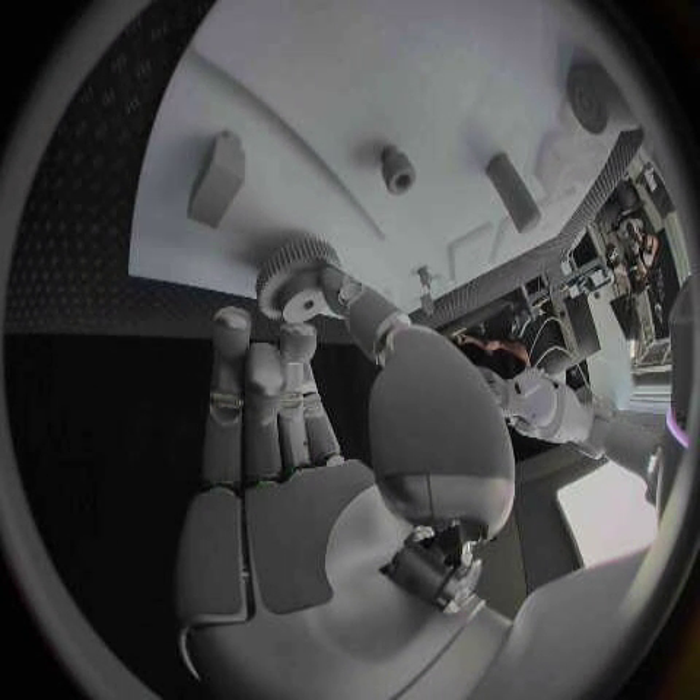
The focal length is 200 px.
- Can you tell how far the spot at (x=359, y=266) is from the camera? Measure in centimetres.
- About 17.2 cm.
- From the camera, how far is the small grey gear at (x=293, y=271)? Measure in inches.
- About 4.2 in.
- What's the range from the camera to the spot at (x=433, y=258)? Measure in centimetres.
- About 19.7 cm.
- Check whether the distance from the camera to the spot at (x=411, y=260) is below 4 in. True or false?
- False.
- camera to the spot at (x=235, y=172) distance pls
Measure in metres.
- About 0.046 m.
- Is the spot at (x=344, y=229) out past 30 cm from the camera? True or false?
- False.
